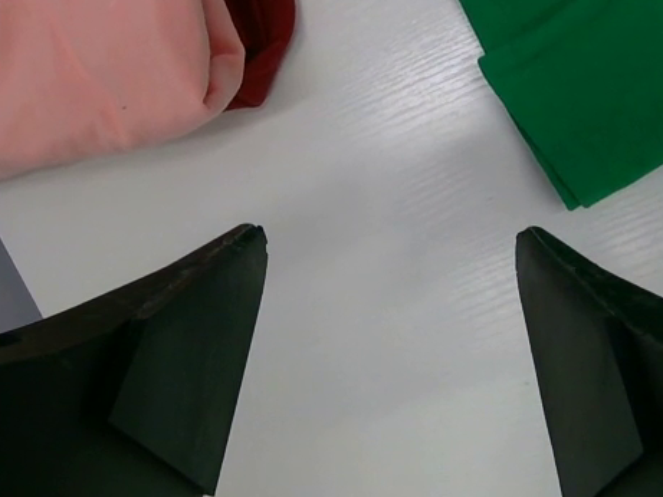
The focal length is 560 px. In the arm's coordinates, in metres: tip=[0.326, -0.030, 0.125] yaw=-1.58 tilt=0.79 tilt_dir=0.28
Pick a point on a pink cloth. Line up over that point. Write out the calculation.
Pink cloth: at (92, 38)
Spot straight below the gripper: (464, 172)
Error right in the image ≈ -0.144 m
Error up in the image ≈ 0.060 m
Image right, in the arm's axes = (cos(yaw), sin(yaw)) = (cos(-1.58), sin(-1.58)) = (-0.009, -1.000)
Image up, in the arm's axes = (-sin(yaw), cos(yaw)) = (1.000, -0.009)
Move = error right × image right + error up × image up = -0.144 × (-0.009, -1.000) + 0.060 × (1.000, -0.009) = (0.061, 0.143) m
Goal = tip + move = (0.326, -0.030) + (0.061, 0.143) = (0.387, 0.113) m
Distance to move = √(0.061² + 0.143²) = 0.155 m
Lined up before moving (within 0.02 m)? 0.155 ≥ 0.02, so no
